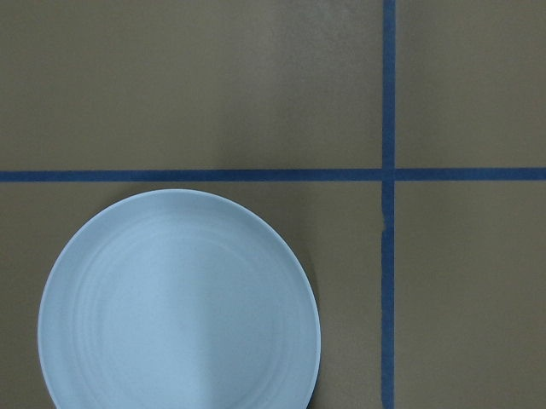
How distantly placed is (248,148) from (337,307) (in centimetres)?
15.0

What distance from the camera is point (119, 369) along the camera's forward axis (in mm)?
332

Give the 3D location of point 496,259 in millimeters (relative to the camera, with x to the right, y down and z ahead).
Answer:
(173, 44, 307)

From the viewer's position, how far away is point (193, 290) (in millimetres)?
331

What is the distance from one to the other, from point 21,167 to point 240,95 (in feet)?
0.681

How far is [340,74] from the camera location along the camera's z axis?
1.064ft

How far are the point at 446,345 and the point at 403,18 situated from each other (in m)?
0.264

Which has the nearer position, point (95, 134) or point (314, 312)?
point (314, 312)

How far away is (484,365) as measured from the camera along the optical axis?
0.305 metres

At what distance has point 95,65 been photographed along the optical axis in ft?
1.143

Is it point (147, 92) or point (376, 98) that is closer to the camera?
point (376, 98)

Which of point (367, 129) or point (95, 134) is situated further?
point (95, 134)

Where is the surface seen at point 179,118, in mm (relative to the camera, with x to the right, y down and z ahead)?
(-81, -73, 339)

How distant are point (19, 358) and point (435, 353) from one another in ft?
1.171

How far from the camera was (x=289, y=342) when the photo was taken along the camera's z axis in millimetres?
315

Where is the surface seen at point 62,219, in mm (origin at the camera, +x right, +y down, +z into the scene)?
(-187, 14, 349)

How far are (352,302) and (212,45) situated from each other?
246mm

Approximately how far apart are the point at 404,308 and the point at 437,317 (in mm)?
25

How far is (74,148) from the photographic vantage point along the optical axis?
13.72 inches

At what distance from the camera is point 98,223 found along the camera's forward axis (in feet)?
1.046

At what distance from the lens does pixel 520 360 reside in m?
0.303
